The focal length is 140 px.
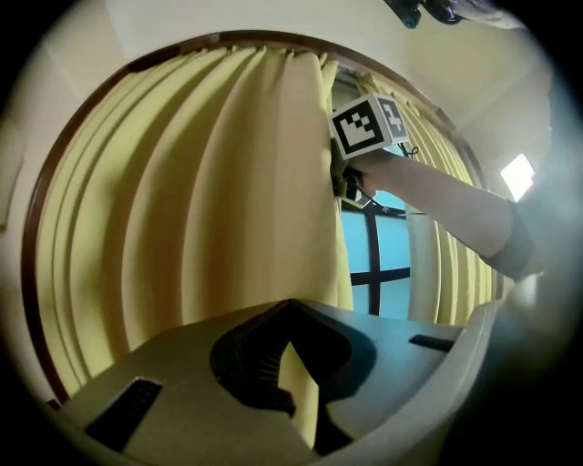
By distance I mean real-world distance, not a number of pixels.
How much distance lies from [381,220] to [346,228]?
169 millimetres

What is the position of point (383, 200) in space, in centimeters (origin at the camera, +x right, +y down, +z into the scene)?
(38.9, -12.3, 50.6)

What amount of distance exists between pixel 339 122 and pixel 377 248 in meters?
0.463

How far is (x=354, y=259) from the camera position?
0.436 meters

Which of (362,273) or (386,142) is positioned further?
(362,273)

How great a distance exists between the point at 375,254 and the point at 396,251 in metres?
0.115

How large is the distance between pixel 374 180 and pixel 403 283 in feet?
1.689

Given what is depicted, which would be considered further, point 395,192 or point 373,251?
point 373,251

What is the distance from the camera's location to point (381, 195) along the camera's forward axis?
20.09 inches

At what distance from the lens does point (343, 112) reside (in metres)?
0.123

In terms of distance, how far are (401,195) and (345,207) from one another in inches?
12.58

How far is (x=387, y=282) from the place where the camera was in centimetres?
43.5

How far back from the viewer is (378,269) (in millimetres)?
440

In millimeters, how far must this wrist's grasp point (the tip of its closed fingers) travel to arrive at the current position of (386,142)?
174

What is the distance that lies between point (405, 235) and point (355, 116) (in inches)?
22.97

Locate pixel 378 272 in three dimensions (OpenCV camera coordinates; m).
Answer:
(0.321, 0.156, 0.439)

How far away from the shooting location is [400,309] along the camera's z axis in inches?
16.51

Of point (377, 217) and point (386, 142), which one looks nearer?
point (386, 142)

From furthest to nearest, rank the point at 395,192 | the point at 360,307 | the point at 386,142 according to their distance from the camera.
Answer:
the point at 360,307, the point at 395,192, the point at 386,142

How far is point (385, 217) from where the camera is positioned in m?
0.490

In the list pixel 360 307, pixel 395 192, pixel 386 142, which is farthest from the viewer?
pixel 360 307

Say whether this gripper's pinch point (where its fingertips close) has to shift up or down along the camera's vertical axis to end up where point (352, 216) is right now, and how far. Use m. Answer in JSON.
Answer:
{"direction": "up", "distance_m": 0.103}

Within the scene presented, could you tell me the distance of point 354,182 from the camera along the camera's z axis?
0.197m

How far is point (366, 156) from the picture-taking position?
16.6cm

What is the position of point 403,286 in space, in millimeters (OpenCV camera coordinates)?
(457, 229, 441)

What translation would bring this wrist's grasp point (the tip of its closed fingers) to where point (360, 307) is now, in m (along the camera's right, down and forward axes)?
(0.232, 0.212, 0.294)
